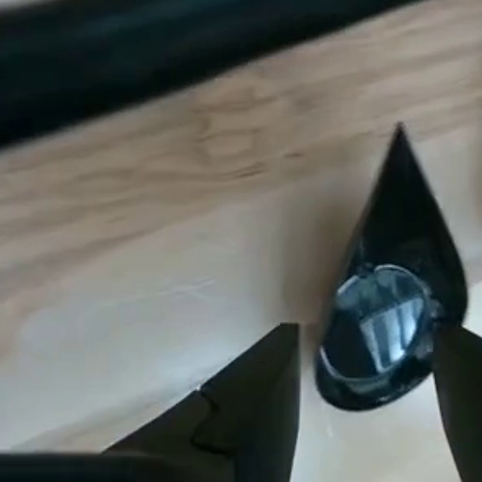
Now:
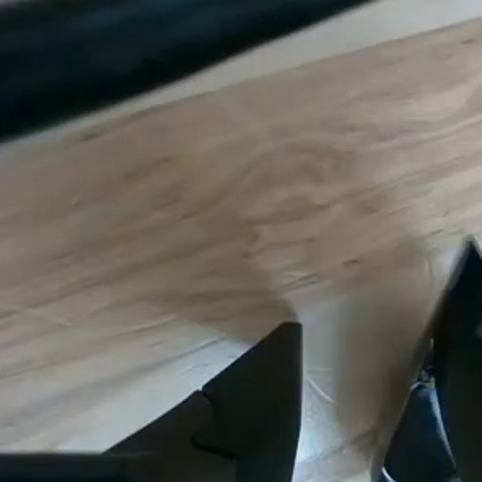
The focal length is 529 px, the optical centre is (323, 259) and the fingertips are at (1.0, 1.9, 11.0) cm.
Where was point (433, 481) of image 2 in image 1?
[368, 372]
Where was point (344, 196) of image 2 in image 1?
[285, 92]
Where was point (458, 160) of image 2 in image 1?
[385, 67]
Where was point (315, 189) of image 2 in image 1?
[259, 84]
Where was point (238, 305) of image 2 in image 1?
[191, 187]
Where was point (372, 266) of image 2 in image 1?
[311, 159]
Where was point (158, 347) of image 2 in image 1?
[119, 223]
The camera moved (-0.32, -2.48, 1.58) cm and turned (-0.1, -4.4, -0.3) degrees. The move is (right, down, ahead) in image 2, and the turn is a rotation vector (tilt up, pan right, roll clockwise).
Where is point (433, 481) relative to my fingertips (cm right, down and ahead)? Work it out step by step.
In image 1: (368, 372)
Lens distortion: small
With the camera's turn undone = (368, 372) rotated by (0.1, 4.4, 0.3) degrees = (409, 372)
Parallax in y = 372 - 481 = -109 px
Pixels from centre = 372 - 259 = 113 px
Depth = (focal length * move down - pixels from centre * move ahead) / parallax = (529 * (-2.48) - 113 * 1.58) / (-109) = (-1311.92 - 178.54) / (-109) = -1490.46 / (-109) = 13.7 cm
Right of the camera = (x - centre x) * depth / focal length = (433 - 323) * 13.7 / 529 = 2.8 cm
Down from the camera = (y - centre y) * depth / focal length = (481 - 259) * 13.7 / 529 = 5.7 cm
Offset = (right, down, depth) - fingertips = (2.8, 5.7, 13.7) - (1.0, 1.9, 11.0) = (1.8, 3.8, 2.7) cm
Would closing now pinch that exact spot? no
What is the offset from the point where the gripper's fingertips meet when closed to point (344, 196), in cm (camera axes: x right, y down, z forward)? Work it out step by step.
In image 1: (285, 92)
Lens distortion: small
With the camera's turn undone = (285, 92) rotated by (0.1, 4.4, 0.3) degrees = (327, 91)
Parallax in y = 91 - 196 = -105 px
Pixels from centre = 91 - 259 = -168 px
Depth = (focal length * move down - pixels from centre * move ahead) / parallax = (529 * (-2.48) - (-168) * 1.58) / (-105) = (-1311.92 - (-265.44)) / (-105) = -1046.48 / (-105) = 10.0 cm
Right of the camera = (x - centre x) * depth / focal length = (344 - 323) * 10.0 / 529 = 0.4 cm
Down from the camera = (y - centre y) * depth / focal length = (196 - 259) * 10.0 / 529 = -1.2 cm
Offset = (right, down, depth) - fingertips = (0.4, -1.2, 10.0) - (1.0, 1.9, 11.0) = (-0.6, -3.1, -1.0) cm
Would closing now pinch that exact spot? no
